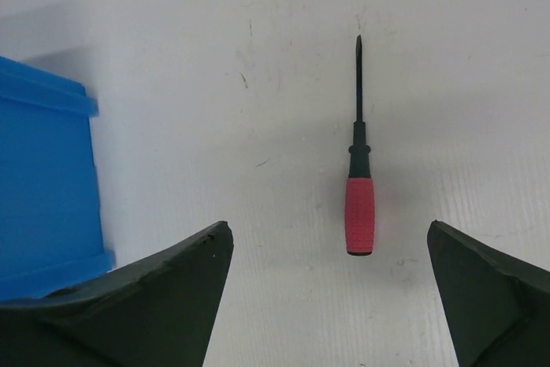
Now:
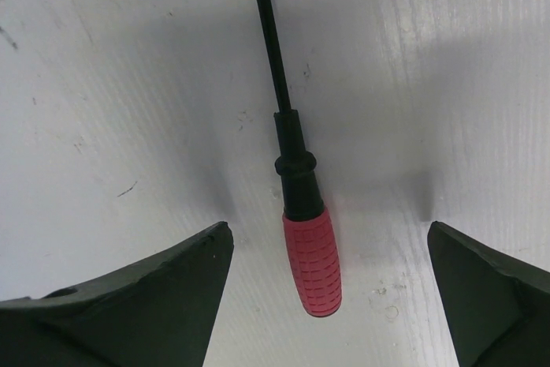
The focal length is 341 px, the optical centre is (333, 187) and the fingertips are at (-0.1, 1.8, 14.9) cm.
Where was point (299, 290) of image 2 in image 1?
[345, 228]
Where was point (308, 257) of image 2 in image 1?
[356, 201]
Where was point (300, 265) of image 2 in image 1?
[350, 206]
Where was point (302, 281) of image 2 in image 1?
[349, 219]
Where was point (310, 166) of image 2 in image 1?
[367, 150]
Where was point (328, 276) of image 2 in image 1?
[366, 219]
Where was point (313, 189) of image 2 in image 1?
[366, 163]
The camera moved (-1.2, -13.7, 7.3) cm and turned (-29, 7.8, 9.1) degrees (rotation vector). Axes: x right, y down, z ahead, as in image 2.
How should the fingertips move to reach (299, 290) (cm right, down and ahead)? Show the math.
Same point in image 1: (345, 228)
Lens distortion: small
Corrected for the turn = (345, 228) rotated by (29, -7.8, -9.1) degrees = (289, 50)
Shift in y = 50 − 290 = -240 px
Pixels from centre = 50 − 187 = -137 px
Depth = (focal length × move down − pixels from centre × move ahead) ÷ shift = (341 × (-13.7) − (-137) × 7.3) ÷ (-240) = (-4671.7 − (-1000.1)) ÷ (-240) = -3671.6 ÷ (-240) = 15.3 cm
Right of the camera = (x − centre x) × depth ÷ focal length = (299 − 333) × 15.3 ÷ 341 = -1.5 cm
Down from the camera = (y − centre y) × depth ÷ focal length = (290 − 187) × 15.3 ÷ 341 = 4.6 cm
From the fingertips = (right, down, depth) − fingertips = (-1.5, 4.6, 15.3) − (-0.1, 1.8, 14.9) = (-1.4, 2.8, 0.4) cm
Between the fingers? no
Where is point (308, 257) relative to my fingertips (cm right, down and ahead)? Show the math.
Same point in image 1: (356, 201)
Lens distortion: small
Corrected for the turn = (356, 201) rotated by (29, -7.8, -9.1) degrees = (296, 16)
Shift in y = 16 − 257 = -241 px
Pixels from centre = 16 − 187 = -171 px
Depth = (focal length × move down − pixels from centre × move ahead) ÷ shift = (341 × (-13.7) − (-171) × 7.3) ÷ (-241) = (-4671.7 − (-1248.3)) ÷ (-241) = -3423.4 ÷ (-241) = 14.2 cm
Right of the camera = (x − centre x) × depth ÷ focal length = (308 − 333) × 14.2 ÷ 341 = -1.0 cm
Down from the camera = (y − centre y) × depth ÷ focal length = (257 − 187) × 14.2 ÷ 341 = 2.9 cm
From the fingertips = (right, down, depth) − fingertips = (-1.0, 2.9, 14.2) − (-0.1, 1.8, 14.9) = (-0.9, 1.1, -0.7) cm
Between the fingers? yes
